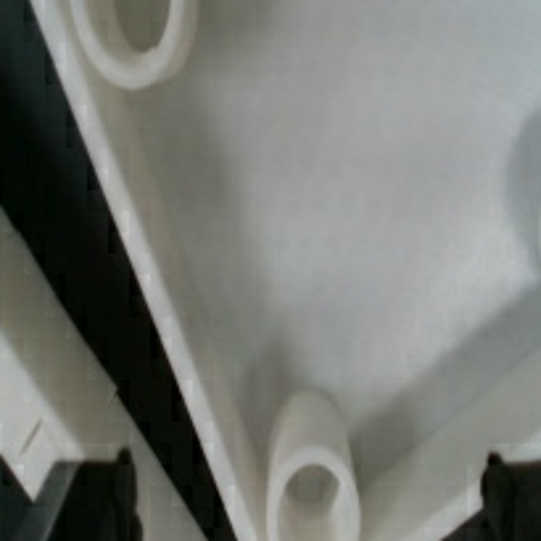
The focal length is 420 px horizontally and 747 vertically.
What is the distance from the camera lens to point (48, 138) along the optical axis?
176 mm

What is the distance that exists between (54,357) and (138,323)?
34mm

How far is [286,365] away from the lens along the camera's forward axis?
0.180 metres

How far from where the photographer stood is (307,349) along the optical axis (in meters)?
0.178

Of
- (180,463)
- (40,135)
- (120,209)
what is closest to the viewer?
(120,209)

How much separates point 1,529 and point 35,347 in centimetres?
6.8

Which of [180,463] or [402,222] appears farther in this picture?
[180,463]

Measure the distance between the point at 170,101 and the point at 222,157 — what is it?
2.4 cm

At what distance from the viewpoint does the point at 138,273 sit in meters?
0.157

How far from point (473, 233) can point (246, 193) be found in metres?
0.093

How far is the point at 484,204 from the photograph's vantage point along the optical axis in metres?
0.168

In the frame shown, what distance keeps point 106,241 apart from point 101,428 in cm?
4.5

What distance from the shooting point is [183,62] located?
0.153 m

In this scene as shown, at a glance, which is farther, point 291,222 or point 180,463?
point 180,463

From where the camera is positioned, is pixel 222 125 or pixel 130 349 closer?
pixel 222 125

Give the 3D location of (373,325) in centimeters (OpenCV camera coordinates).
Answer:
(4.4, 1.3, 17.6)

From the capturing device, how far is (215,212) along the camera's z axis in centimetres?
17.2

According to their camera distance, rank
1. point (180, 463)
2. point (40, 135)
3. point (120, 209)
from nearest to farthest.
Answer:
point (120, 209)
point (40, 135)
point (180, 463)

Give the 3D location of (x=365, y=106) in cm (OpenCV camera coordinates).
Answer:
(3.8, -3.6, 16.4)

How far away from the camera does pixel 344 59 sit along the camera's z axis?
162mm

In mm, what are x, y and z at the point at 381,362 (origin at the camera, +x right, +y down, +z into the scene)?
(48, 22, 178)

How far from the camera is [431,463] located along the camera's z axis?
177 mm

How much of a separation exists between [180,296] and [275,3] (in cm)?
7.4
